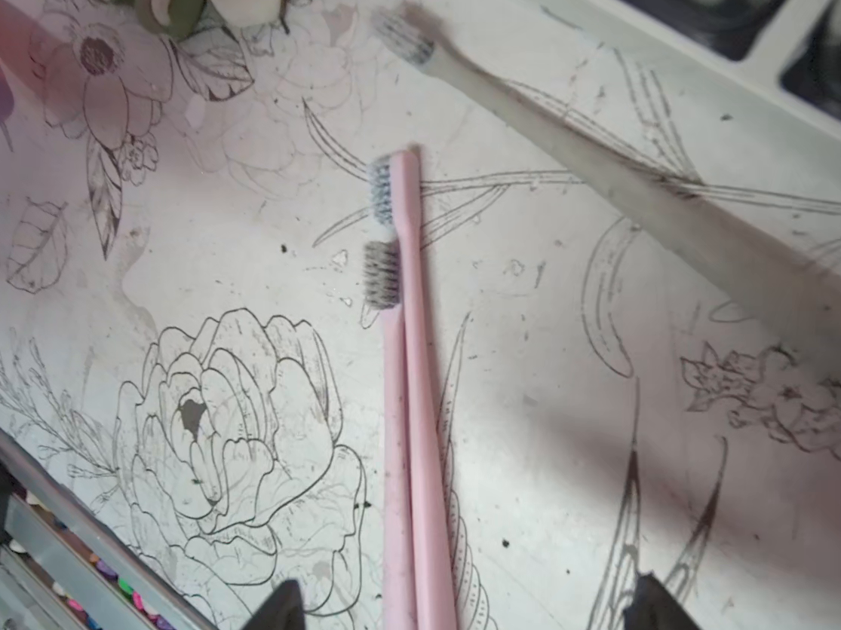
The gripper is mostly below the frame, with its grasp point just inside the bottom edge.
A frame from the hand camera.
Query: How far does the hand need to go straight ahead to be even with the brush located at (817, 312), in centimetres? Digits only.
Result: 4.5
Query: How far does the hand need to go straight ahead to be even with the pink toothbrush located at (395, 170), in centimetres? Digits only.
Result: 9.8
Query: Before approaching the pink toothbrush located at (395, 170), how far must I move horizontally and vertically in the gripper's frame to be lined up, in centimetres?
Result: 2.3 left; 5.6 up
